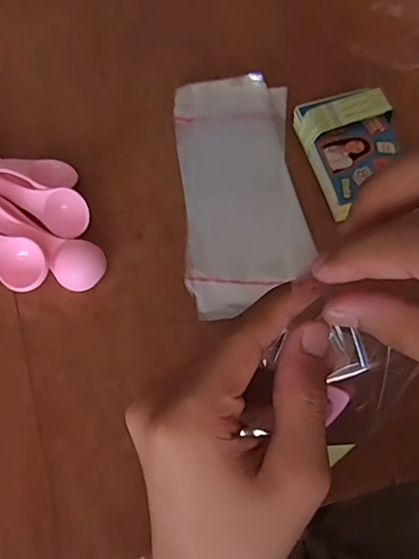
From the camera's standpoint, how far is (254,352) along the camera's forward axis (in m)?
0.192

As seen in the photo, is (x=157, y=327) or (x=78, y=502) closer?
(x=78, y=502)

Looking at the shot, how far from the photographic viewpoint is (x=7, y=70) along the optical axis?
0.468 metres

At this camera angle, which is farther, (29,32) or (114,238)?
(29,32)

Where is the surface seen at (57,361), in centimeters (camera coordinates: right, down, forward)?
(-10.9, 5.9, 36.5)

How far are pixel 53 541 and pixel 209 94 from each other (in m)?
0.364

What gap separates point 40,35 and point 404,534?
0.597 metres

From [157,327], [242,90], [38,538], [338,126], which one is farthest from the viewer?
[242,90]

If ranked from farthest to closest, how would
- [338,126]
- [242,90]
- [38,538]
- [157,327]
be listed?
1. [242,90]
2. [338,126]
3. [157,327]
4. [38,538]

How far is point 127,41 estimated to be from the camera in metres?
0.483

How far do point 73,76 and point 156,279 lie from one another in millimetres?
211

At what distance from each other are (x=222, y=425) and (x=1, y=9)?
1.578 feet

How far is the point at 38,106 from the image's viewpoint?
454 mm

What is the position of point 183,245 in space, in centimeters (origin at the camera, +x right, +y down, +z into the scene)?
(-2.1, -2.6, 40.1)

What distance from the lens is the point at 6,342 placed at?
0.367 meters

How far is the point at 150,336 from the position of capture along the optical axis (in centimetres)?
36.8

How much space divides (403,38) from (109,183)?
30.1 centimetres

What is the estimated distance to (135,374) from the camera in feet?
1.164

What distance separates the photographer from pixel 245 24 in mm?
499

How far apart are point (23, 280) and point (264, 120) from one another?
0.776ft

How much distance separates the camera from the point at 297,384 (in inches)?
7.69

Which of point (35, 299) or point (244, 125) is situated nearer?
point (35, 299)

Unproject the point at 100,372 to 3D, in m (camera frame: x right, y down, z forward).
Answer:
(-0.077, 0.066, 0.359)
